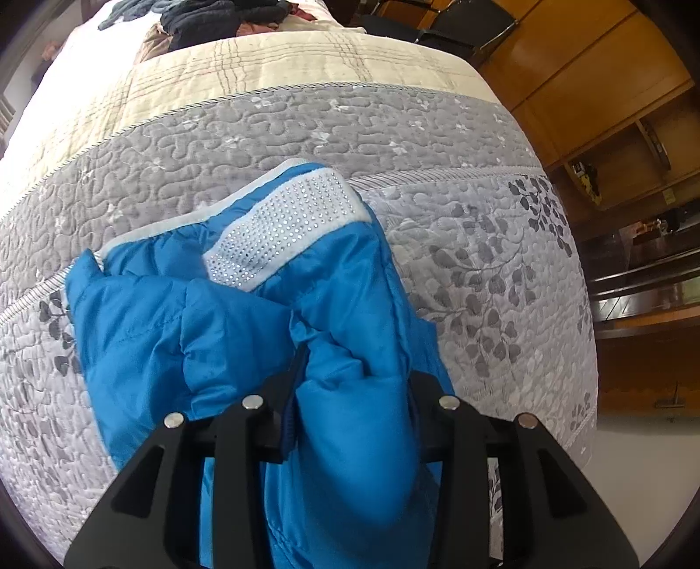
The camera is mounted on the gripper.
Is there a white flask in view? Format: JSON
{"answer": false}
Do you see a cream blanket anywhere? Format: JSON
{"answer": true}
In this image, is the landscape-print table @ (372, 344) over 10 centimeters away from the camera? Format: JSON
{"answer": null}
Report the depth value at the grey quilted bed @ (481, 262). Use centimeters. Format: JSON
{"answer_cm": 27.1}
